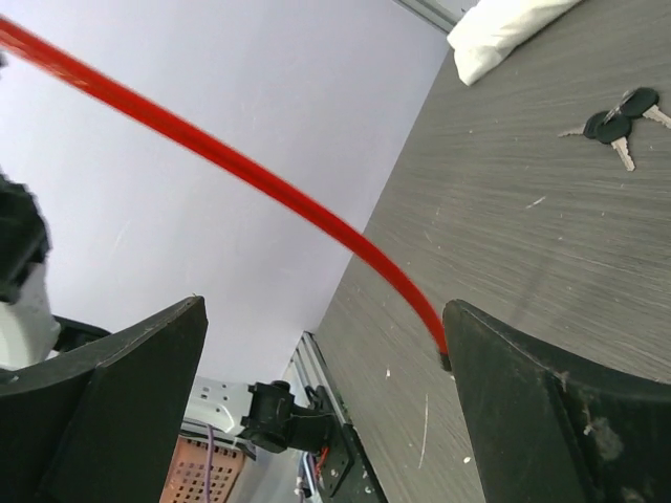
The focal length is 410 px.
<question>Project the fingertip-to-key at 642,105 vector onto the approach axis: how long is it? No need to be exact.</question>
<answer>10 inches along the approach axis.</answer>
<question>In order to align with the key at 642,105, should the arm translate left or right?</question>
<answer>right</answer>
